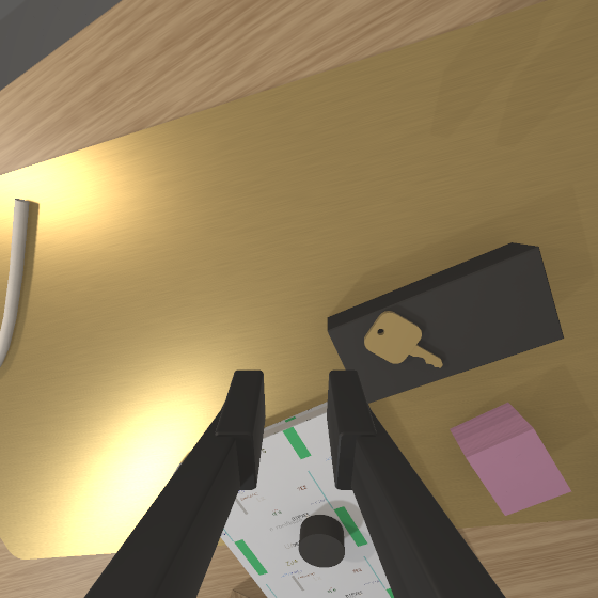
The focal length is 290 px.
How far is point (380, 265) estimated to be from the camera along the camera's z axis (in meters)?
0.176

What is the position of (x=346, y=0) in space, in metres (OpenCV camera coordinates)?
(0.023, -0.146, 0.144)

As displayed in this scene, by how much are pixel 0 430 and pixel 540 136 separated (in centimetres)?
42.9

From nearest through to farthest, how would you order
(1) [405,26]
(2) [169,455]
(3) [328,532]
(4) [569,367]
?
(1) [405,26]
(4) [569,367]
(3) [328,532]
(2) [169,455]

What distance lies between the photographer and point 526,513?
0.215m

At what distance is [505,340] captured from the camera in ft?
0.514

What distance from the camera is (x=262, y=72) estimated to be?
0.155 metres

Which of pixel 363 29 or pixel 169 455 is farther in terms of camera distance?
pixel 169 455

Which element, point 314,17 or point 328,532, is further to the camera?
point 328,532

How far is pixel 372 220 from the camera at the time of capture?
16.9cm

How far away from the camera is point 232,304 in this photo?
0.192 metres

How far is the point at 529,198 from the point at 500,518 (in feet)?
0.748

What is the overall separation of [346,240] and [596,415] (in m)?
0.198

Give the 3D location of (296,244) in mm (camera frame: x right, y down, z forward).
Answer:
(-2, -33, 177)

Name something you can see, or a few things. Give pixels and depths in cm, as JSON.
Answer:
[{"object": "block", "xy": [509, 459], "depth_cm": 17.5}, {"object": "key", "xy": [397, 340], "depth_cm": 15.9}, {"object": "box", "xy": [455, 319], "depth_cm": 15.6}, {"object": "book", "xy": [286, 507], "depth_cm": 22.0}, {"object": "cap", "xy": [321, 540], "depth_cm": 20.6}]

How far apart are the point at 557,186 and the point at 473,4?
0.323 feet

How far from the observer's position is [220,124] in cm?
16.3

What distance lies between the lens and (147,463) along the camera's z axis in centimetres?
23.7
